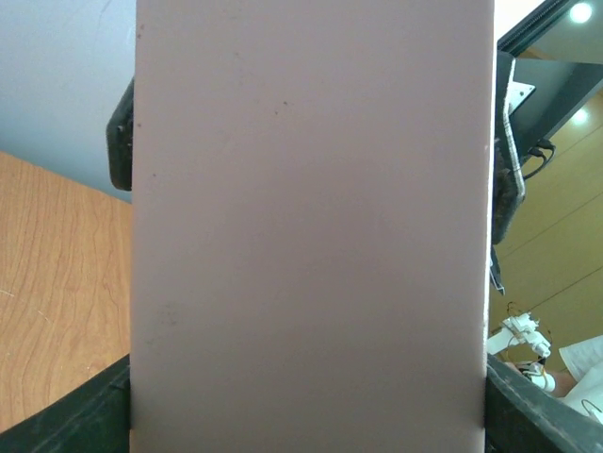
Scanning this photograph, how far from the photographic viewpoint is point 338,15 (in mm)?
67

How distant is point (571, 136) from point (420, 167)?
301.4cm

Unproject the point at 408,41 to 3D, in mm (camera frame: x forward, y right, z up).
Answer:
(67, 20, 34)

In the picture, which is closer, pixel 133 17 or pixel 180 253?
pixel 180 253

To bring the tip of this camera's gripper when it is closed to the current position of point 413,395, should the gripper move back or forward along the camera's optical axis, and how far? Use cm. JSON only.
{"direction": "back", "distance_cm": 2.4}

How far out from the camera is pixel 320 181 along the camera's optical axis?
0.221ft

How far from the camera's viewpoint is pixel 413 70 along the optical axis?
0.067 metres

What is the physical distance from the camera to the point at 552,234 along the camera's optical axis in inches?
93.00

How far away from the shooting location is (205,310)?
71 millimetres

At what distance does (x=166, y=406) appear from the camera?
0.243ft

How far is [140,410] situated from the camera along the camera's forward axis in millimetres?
75

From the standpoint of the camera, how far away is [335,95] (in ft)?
0.219

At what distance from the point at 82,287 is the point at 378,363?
17.50 inches

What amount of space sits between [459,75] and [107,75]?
54.6cm

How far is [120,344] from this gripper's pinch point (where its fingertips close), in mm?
391

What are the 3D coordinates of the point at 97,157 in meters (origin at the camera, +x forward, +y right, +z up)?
(0.568, -0.312, 0.109)

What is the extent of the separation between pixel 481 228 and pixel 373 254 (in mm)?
20

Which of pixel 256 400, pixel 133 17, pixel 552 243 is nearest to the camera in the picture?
pixel 256 400

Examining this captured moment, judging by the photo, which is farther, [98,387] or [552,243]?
[552,243]

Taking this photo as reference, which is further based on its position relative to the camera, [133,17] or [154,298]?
[133,17]

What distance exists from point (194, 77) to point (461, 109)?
0.049 m

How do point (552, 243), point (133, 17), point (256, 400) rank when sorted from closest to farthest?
point (256, 400) → point (133, 17) → point (552, 243)

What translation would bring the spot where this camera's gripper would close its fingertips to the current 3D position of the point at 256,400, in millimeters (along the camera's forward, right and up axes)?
(-32, -8, 5)

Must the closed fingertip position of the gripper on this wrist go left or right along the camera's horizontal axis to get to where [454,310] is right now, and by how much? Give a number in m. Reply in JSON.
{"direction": "right", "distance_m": 0.028}

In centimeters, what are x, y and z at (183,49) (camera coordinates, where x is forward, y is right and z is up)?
(6.8, -2.1, 3.3)

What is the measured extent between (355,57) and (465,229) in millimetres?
37

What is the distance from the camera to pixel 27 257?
1.297 feet
